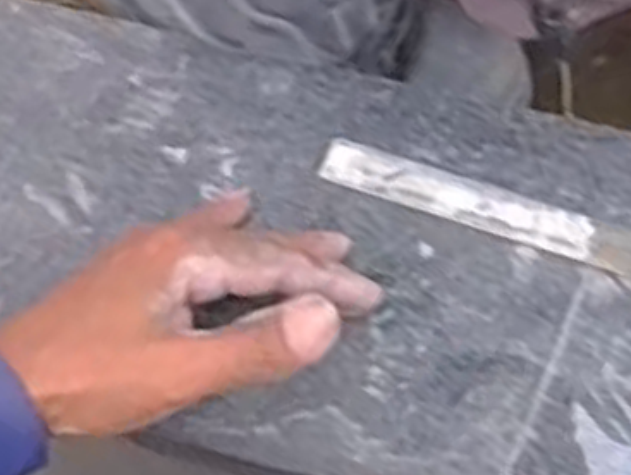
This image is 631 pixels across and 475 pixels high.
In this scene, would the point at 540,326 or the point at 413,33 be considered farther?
the point at 413,33

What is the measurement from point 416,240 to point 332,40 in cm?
14.6

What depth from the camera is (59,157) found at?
1.975 feet

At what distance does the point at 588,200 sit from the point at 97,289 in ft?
0.788

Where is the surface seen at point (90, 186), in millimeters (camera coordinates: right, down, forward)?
(-108, -24, 594)

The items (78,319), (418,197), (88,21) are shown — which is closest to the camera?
(78,319)

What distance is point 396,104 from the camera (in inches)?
24.29

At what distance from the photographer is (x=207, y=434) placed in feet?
1.740

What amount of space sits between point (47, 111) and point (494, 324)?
0.810ft

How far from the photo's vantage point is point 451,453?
1.718 feet

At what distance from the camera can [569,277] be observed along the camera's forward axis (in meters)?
0.564

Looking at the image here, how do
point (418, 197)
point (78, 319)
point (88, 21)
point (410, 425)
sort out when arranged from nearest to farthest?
1. point (78, 319)
2. point (410, 425)
3. point (418, 197)
4. point (88, 21)

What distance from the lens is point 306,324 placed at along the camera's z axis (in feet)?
1.536

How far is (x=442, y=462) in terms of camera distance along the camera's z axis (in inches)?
20.51

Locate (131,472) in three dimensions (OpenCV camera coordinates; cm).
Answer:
(-14.3, 18.3, 96.8)

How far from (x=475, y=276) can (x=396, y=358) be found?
5.6cm

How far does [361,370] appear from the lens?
0.544 meters

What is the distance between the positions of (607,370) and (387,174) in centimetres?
14.0

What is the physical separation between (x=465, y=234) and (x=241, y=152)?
0.384 ft

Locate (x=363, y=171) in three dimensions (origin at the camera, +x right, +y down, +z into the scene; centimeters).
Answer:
(2.3, -3.2, 59.3)

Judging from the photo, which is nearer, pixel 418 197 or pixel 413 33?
pixel 418 197

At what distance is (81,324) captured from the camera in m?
0.474

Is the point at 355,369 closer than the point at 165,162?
Yes
